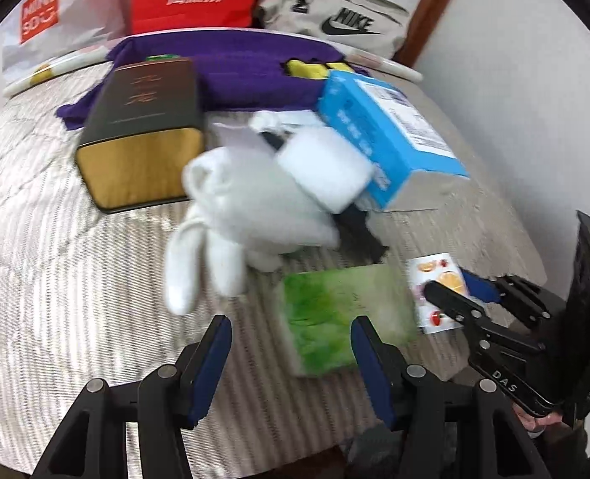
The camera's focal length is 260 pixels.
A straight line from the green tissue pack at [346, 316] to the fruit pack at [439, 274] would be one hundred one millimetres long.
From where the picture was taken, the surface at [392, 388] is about sixty-five millimetres away.
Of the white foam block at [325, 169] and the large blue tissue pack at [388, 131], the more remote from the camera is the large blue tissue pack.
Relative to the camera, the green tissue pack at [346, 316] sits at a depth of one hundred thirty-three millimetres.
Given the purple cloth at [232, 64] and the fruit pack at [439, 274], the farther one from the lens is the purple cloth.
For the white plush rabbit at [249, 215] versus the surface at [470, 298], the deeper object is the surface at [470, 298].
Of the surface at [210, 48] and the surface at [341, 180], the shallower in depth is the surface at [341, 180].
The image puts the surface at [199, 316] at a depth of one hundred thirty-five millimetres.
